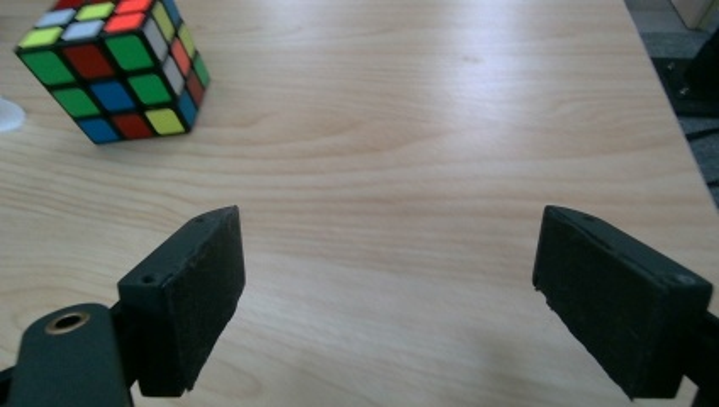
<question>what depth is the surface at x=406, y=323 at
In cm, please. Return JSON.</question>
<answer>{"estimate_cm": 12.5}</answer>
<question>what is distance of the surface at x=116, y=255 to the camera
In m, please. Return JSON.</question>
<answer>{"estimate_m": 0.156}</answer>
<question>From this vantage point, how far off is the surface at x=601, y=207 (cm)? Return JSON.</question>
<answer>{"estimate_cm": 14.6}</answer>
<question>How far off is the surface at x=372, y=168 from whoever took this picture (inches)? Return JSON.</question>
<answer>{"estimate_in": 6.8}</answer>
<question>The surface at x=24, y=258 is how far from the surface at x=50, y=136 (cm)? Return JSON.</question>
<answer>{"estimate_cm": 9.2}</answer>
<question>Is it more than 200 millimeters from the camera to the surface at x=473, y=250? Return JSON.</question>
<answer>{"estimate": false}</answer>
